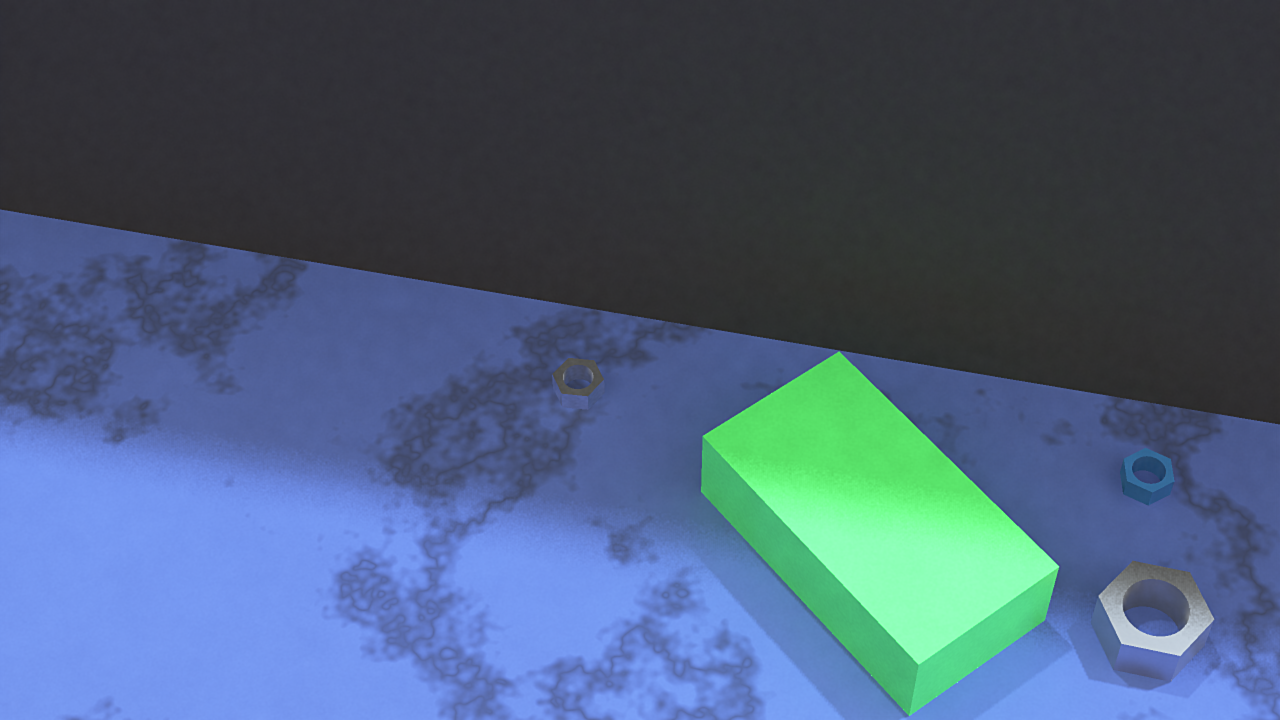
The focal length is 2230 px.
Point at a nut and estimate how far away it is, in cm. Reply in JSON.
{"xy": [1163, 597], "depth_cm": 43.6}
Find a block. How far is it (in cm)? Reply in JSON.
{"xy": [876, 531], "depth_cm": 42.8}
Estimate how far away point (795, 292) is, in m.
0.468
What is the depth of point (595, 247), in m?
0.471
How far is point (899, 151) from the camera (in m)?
0.428
